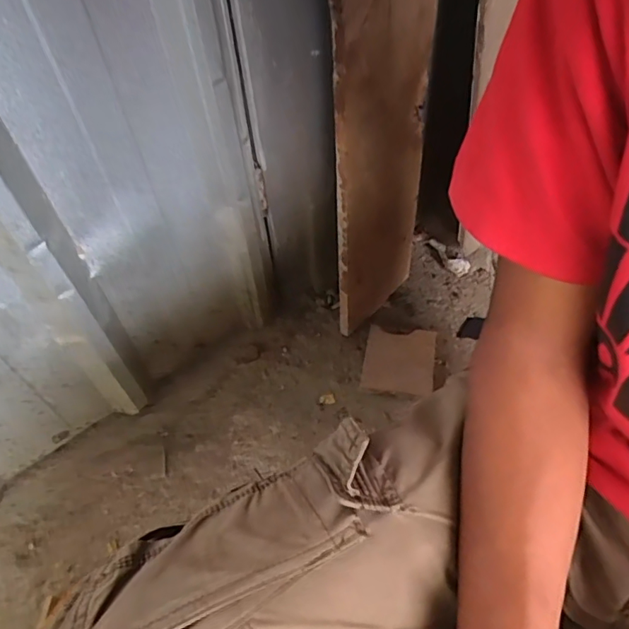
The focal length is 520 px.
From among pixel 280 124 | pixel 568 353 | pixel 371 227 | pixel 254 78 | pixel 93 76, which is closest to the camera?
pixel 568 353

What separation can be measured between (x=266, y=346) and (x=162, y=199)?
1.063 ft

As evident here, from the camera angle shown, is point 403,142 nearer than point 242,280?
Yes

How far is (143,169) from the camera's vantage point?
1.950ft

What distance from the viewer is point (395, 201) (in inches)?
30.05

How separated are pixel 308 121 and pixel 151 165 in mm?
221

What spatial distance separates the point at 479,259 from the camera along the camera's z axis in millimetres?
929

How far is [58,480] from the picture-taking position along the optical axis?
762 mm

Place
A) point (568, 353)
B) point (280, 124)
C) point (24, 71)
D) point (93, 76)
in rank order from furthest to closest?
point (280, 124), point (93, 76), point (24, 71), point (568, 353)

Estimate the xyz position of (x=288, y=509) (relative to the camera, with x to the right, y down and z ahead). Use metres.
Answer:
(-0.016, 0.125, 0.330)

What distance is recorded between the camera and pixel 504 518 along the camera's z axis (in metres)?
0.312

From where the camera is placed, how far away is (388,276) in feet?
2.882

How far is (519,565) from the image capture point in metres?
0.298

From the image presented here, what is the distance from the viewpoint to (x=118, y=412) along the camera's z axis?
0.798 meters

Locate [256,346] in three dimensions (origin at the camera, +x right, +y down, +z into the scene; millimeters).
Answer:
(-99, 54, 873)

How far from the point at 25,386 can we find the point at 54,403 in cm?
5.4

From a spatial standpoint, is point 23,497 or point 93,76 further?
point 23,497

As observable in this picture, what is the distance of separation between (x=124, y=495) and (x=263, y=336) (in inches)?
12.54

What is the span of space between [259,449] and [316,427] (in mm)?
91

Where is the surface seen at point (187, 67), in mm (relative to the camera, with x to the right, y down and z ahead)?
(-124, -241, 505)

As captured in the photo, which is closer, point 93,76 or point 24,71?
point 24,71

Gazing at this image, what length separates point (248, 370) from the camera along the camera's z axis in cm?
85.3

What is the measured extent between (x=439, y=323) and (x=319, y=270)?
0.224m
